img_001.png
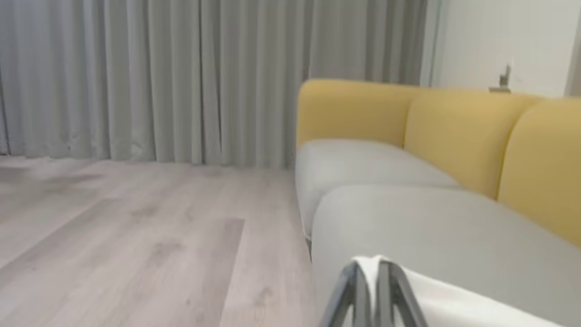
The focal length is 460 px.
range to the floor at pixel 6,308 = 1.3 m
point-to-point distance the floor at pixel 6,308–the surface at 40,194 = 1.3 m
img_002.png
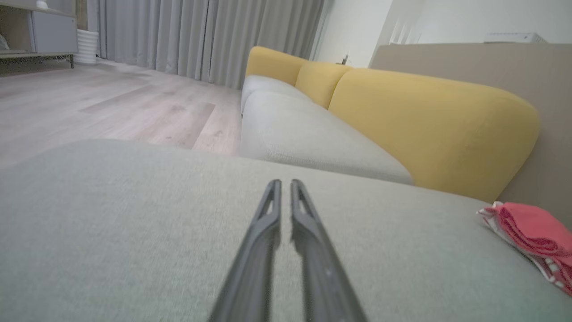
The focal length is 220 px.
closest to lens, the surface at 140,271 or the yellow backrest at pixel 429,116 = the surface at 140,271
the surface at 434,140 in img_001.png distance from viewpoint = 2.1 m
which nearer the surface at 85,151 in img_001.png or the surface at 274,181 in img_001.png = the surface at 274,181 in img_001.png
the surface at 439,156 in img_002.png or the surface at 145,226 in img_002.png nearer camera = the surface at 145,226 in img_002.png
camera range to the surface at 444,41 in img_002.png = 1.4 m
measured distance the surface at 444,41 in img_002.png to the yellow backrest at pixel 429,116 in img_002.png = 1.1 m
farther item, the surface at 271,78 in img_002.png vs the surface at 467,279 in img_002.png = the surface at 271,78 in img_002.png
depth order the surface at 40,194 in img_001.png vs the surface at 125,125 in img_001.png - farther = the surface at 125,125 in img_001.png
